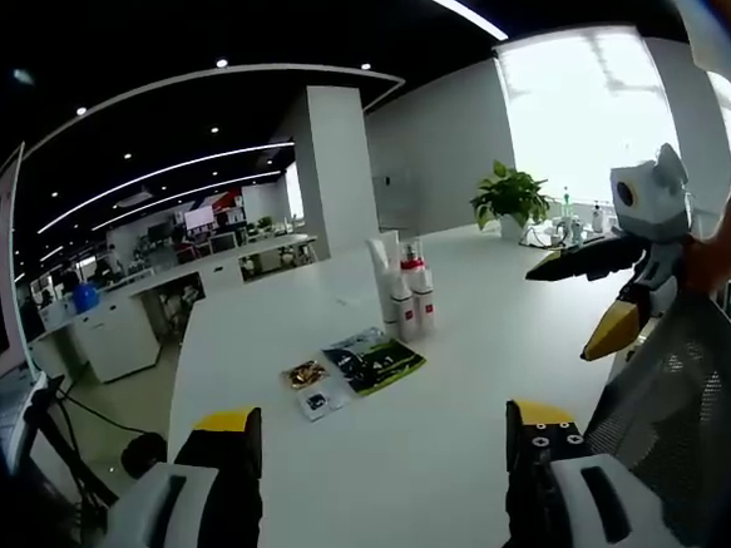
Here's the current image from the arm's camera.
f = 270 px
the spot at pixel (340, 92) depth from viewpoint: 8.6 feet.
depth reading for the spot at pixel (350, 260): 3.7 feet.
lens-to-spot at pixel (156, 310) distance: 7.9 feet.
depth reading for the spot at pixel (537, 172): 6.7 feet.
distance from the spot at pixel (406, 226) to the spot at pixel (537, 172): 6.5 feet.
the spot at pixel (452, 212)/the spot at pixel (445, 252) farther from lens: The spot at pixel (452, 212).
